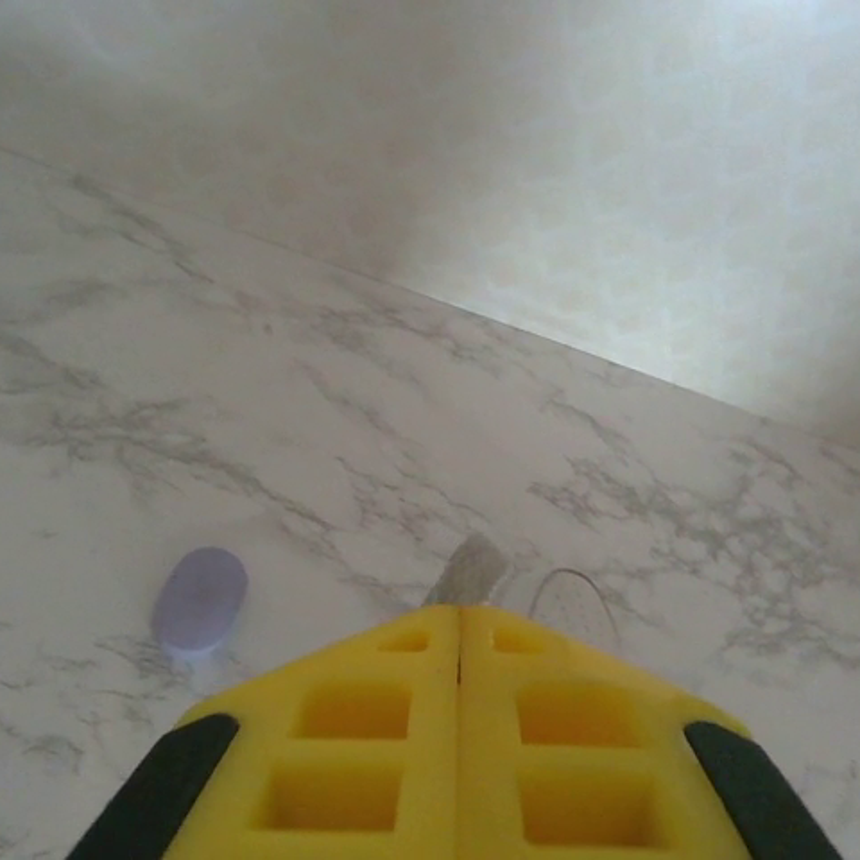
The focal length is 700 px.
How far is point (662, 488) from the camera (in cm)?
61.6
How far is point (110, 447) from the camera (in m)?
0.417
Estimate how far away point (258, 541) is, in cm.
42.7
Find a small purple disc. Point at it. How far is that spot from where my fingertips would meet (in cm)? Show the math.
Where the fingertips would meet: pixel (461, 645), depth ≈ 9.5 cm
Small purple disc: pixel (203, 592), depth ≈ 37.0 cm
Ahead = object depth − fingertip depth = 37.0 − 9.5 = 27.5 cm
Right of the fingertips ≈ -13.4 cm
Down from the fingertips ≈ 5.8 cm
Distance = √(ahead² + right² + down²) = √(27.5² + (-13.4)² + 5.8²) = 31.1 cm
